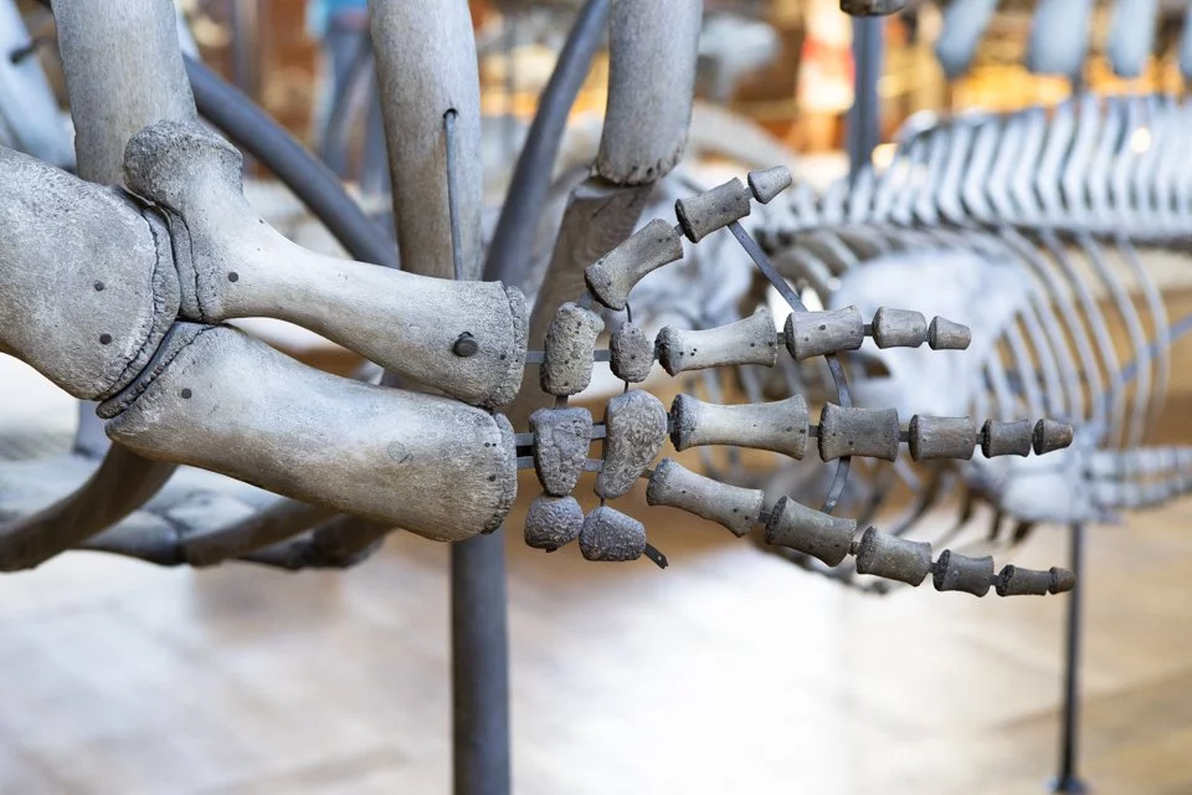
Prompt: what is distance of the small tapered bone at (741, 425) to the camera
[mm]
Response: Around 3050 millimetres

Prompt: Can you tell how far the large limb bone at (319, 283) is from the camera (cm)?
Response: Around 283.6 centimetres

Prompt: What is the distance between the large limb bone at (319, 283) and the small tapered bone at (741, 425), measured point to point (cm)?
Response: Around 61.5 centimetres

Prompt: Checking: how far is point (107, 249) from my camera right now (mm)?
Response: Around 2731 millimetres

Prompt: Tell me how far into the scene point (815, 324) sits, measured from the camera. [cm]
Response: Around 300.6 centimetres

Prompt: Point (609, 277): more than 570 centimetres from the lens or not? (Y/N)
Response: N

